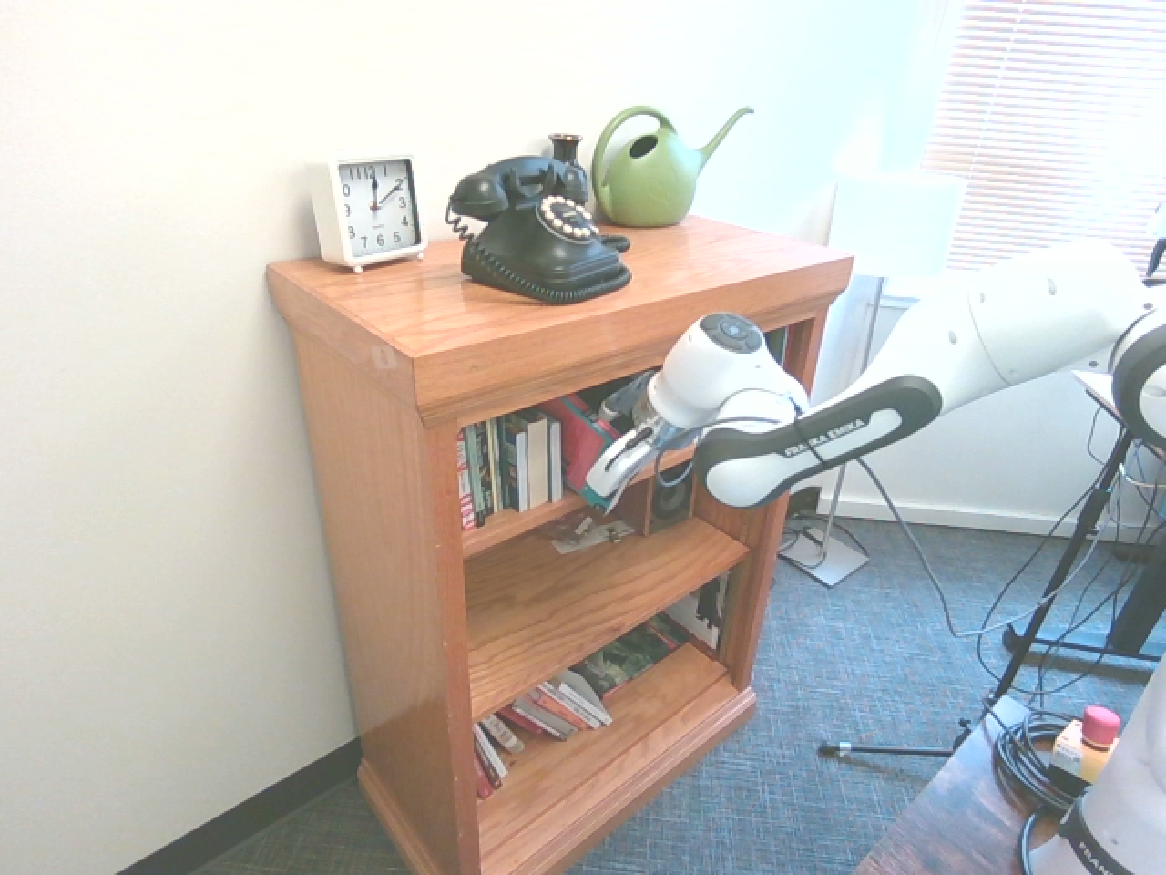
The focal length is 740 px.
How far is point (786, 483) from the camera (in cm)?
75.4
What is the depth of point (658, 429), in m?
0.88
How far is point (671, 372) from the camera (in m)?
0.84
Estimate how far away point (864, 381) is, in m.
0.69
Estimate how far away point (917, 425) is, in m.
0.67
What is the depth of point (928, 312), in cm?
67.3
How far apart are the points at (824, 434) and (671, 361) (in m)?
0.20
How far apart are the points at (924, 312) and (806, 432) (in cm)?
15.2
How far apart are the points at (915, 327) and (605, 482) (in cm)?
39.1
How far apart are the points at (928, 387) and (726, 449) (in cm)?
19.8
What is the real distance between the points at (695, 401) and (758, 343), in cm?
9.6
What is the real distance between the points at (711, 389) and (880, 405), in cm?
19.4
